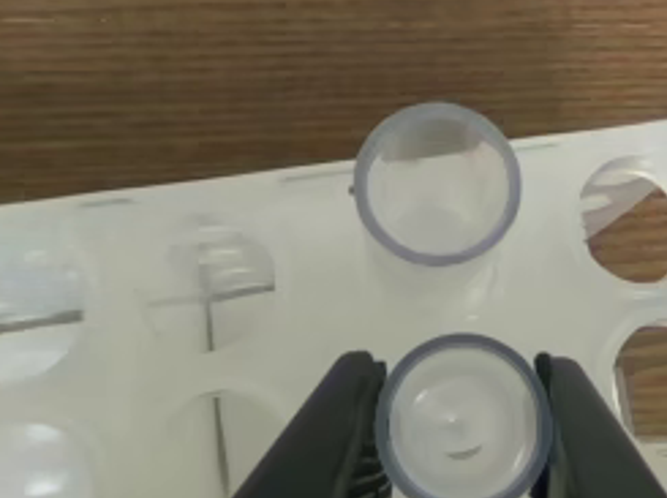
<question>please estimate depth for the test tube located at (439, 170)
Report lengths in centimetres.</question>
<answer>12.9</answer>
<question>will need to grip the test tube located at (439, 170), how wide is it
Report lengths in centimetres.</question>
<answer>2.4</answer>
